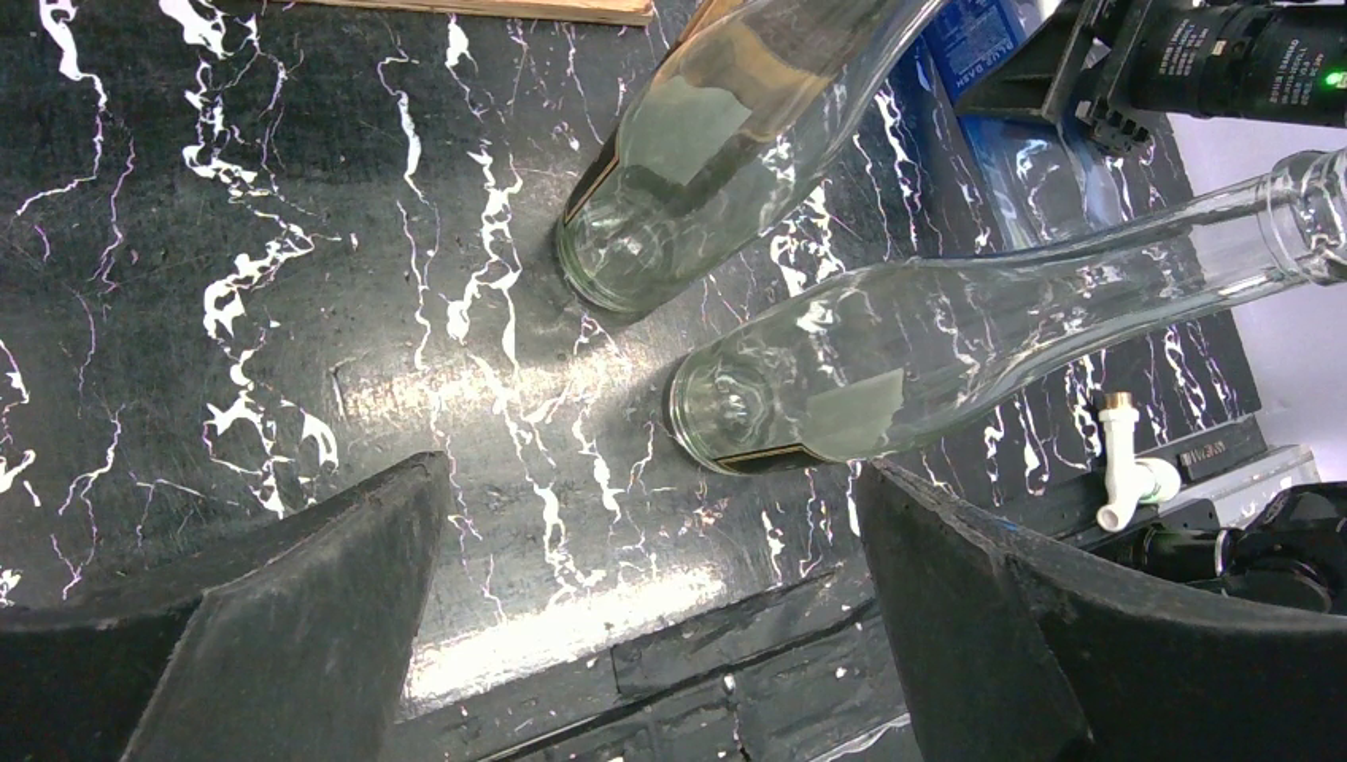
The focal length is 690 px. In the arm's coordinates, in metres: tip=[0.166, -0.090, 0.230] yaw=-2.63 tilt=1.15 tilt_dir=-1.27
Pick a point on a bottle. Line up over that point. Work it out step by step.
Bottle: pixel (736, 126)
Going straight down, the gripper lands at: (466, 511)
Gap right in the image ≈ 0.057 m
Gap up in the image ≈ 0.132 m
Image right, in the arm's axes = (cos(yaw), sin(yaw)) = (cos(-2.63), sin(-2.63)) = (-0.872, -0.490)
Image up, in the arm's axes = (-sin(yaw), cos(yaw)) = (0.490, -0.872)
Move = gap right × image right + gap up × image up = 0.057 × (-0.872, -0.490) + 0.132 × (0.490, -0.872) = (0.015, -0.143) m
Goal = tip + move = (0.166, -0.090) + (0.015, -0.143) = (0.181, -0.233) m
Distance to move = √(0.015² + (-0.143)²) = 0.144 m
Lined up already (within 0.02 m)? 0.144 ≥ 0.02, so no
